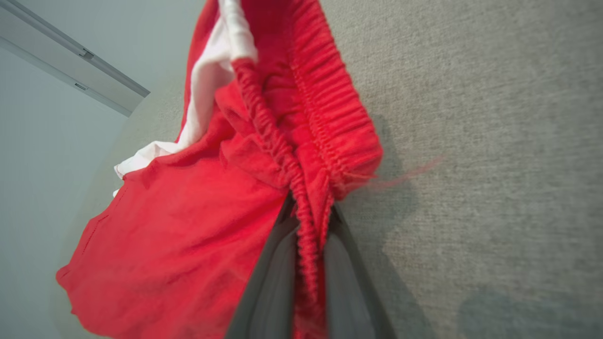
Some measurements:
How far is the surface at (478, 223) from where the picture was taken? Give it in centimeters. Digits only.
8.3
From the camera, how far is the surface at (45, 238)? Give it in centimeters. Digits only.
59.9
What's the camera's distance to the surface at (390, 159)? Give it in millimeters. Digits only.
110
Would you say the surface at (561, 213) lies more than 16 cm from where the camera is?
No
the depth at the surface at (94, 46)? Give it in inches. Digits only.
28.1
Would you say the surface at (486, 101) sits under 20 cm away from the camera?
Yes
